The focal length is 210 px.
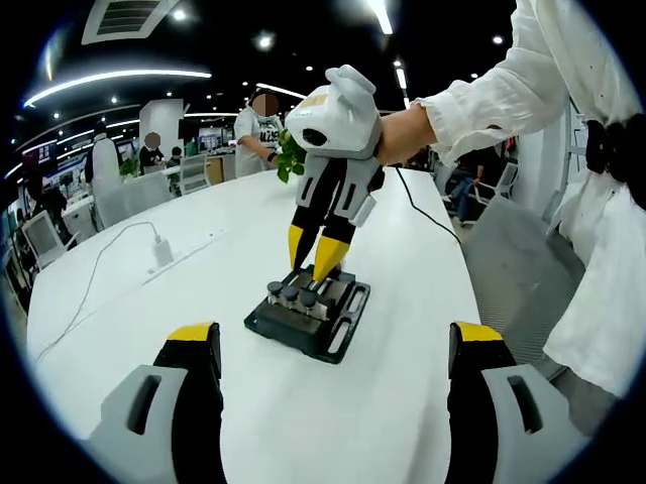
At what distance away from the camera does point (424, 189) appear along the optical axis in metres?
1.08

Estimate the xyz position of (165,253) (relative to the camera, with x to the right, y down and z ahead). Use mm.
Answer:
(-353, 36, 357)

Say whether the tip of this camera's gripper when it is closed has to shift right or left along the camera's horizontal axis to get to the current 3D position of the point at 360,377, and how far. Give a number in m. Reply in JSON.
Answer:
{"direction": "right", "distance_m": 0.032}

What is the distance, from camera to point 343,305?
0.968 feet

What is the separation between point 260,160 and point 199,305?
4.935 feet

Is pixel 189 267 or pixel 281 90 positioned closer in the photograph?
pixel 189 267

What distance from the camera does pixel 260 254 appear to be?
0.46m

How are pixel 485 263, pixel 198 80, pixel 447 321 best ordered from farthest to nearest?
1. pixel 198 80
2. pixel 485 263
3. pixel 447 321

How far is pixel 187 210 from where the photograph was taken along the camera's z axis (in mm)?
747

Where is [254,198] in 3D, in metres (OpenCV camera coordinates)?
(-0.324, -0.168, 0.877)

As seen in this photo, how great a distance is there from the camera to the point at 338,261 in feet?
0.70

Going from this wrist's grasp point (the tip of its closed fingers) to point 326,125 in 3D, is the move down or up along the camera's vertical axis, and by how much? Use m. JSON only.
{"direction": "up", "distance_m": 0.146}

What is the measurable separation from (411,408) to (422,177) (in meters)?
1.57

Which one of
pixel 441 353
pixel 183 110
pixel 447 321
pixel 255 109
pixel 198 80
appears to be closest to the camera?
pixel 441 353

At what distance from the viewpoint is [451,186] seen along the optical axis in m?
2.45

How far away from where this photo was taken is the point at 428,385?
0.590 feet

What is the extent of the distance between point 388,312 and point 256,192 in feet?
2.90

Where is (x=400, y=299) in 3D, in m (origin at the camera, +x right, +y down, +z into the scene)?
(0.116, 0.104, 0.327)

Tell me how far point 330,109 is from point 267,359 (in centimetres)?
26.8

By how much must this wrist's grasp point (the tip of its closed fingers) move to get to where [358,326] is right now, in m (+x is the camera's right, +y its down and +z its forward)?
(0.037, 0.066, 0.162)

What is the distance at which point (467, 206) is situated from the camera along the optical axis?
2.19m

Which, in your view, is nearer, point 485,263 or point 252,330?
point 252,330

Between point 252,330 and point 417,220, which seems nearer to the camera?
point 252,330

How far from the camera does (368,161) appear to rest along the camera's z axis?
193 mm

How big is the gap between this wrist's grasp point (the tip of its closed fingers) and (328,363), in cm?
13.7

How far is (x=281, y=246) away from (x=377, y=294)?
260 mm

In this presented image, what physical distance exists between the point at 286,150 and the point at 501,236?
0.76 m
